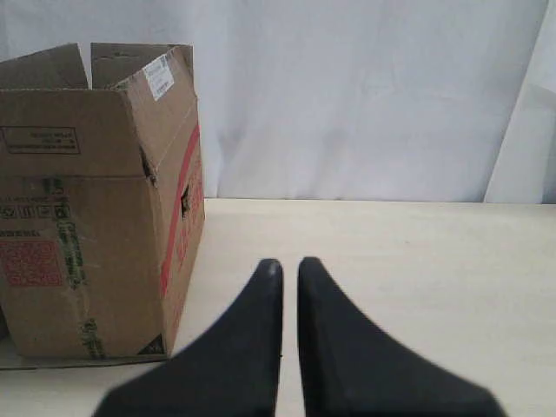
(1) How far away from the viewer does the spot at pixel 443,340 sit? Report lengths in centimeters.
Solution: 40.2 centimeters
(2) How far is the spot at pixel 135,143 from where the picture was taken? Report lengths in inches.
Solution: 11.6 inches
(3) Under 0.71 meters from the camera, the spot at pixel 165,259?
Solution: yes
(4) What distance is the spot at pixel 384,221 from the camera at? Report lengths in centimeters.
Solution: 62.1 centimeters
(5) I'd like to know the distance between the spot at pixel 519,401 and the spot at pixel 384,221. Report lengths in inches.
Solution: 12.1 inches
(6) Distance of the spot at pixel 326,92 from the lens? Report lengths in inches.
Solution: 24.6 inches
